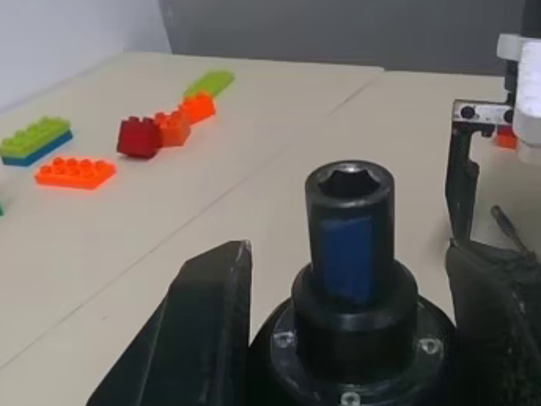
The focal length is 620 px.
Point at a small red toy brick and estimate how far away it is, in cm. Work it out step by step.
Position in the image: (139, 140)
Edge pixels: (118, 135), (160, 140)
Size in pixels = sqrt((160 - 118)^2 + (140 - 135)^2) = 42 px
Real size ≈ 3.4 cm
Distance = focal length * real size / size in pixels = 620 * 3.4 / 42 = 50.2 cm
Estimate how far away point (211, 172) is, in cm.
46.2
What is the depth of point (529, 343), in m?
0.067
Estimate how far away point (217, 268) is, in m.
0.082
